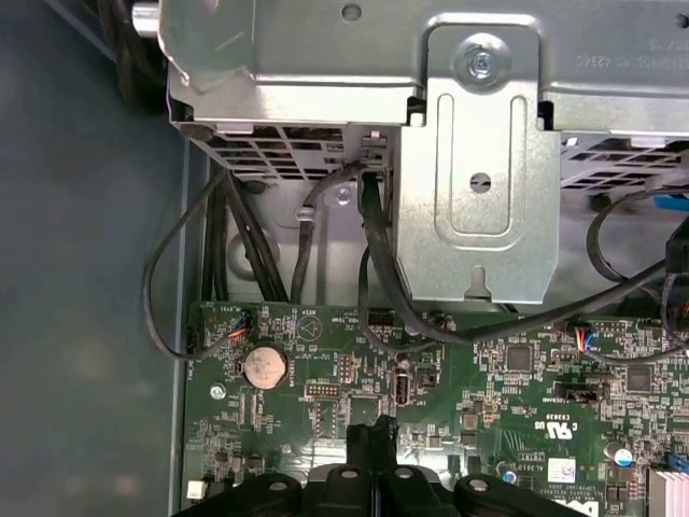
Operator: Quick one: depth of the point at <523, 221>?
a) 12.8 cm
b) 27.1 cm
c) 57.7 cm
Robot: a
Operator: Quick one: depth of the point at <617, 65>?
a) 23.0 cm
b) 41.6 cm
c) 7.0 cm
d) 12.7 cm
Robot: d
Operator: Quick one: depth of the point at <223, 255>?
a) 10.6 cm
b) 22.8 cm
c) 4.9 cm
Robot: b
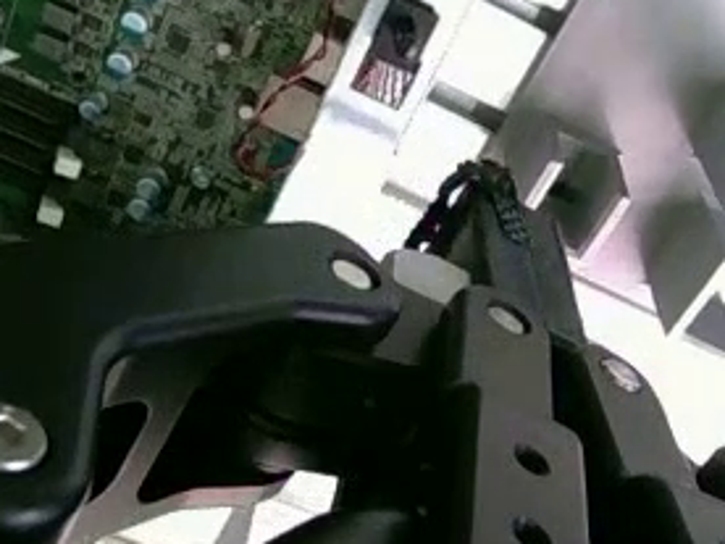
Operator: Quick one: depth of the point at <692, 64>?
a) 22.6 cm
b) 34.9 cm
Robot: b
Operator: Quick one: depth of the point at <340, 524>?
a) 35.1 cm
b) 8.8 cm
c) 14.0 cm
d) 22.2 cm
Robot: b
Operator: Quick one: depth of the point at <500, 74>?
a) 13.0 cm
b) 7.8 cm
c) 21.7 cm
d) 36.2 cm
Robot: d
